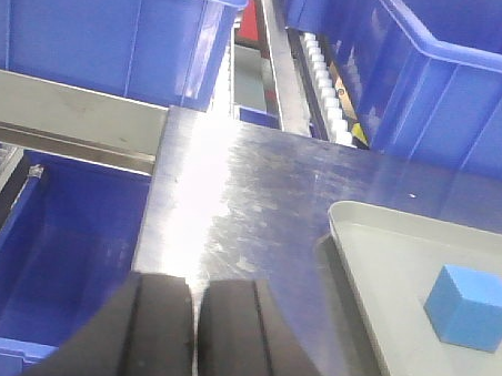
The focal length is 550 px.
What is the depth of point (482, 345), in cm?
32.5
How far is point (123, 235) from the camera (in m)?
1.16
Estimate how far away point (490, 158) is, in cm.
63.2
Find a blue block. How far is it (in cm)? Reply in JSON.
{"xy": [471, 308], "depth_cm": 31.4}
